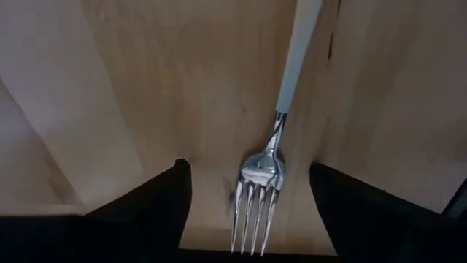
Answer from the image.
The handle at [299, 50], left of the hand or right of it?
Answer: Right.
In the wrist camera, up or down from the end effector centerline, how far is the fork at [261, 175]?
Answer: Down: 0.5 centimetres.
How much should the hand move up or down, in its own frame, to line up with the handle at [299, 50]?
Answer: Up: 5.5 centimetres.
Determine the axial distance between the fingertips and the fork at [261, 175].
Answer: 0.7 centimetres.
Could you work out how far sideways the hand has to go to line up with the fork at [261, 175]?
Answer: Right: 0.3 centimetres.
